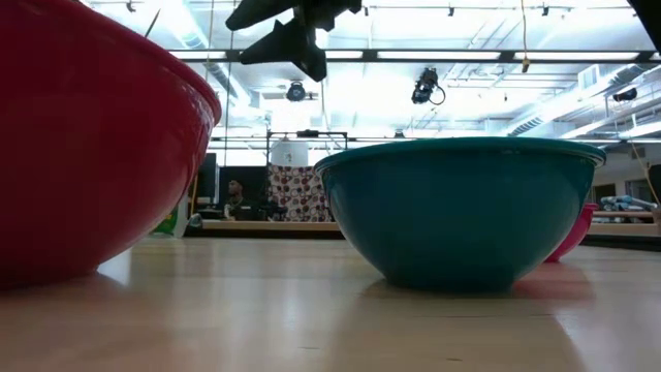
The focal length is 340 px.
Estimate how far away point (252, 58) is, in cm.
34.6
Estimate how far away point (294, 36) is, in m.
0.368
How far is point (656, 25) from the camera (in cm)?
38.6
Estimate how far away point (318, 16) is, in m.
0.368
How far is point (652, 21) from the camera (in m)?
0.388
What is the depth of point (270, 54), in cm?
35.0
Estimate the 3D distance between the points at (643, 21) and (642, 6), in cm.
1.6
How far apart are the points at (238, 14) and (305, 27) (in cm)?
8.9
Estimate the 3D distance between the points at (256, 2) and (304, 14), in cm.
6.9
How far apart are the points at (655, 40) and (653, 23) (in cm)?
2.0
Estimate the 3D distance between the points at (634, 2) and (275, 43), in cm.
42.4
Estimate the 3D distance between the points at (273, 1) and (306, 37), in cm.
8.0
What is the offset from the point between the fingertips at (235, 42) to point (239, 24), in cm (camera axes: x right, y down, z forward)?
0.9, -0.8, -2.2
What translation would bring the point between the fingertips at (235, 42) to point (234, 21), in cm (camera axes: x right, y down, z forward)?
0.5, -1.0, -2.2
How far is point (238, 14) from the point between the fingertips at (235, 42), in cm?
2.8
